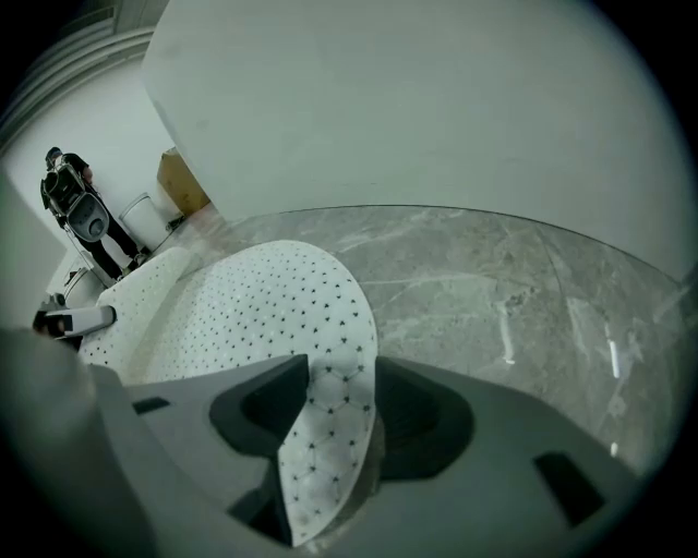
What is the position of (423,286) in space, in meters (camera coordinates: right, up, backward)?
(0.069, -0.007, -0.131)

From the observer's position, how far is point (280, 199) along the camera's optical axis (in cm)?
29.9

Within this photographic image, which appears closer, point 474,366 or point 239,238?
point 474,366

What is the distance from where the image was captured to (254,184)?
289 millimetres

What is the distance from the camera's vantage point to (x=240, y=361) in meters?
0.117

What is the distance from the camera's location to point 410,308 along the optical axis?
4.77 inches

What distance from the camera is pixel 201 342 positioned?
155 mm

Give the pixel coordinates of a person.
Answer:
(71, 208)

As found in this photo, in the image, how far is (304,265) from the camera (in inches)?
7.19

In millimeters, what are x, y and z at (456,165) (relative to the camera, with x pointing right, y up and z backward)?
(131, 129, -143)

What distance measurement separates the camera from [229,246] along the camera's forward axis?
11.92 inches

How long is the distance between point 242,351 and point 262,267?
10.9cm

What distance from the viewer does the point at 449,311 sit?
11.0 cm

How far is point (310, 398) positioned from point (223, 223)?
56.2 cm

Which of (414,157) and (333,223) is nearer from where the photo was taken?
(414,157)

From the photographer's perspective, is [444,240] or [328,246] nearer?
[444,240]

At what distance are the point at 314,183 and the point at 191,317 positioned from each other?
28.3 centimetres

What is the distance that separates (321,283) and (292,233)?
0.131m
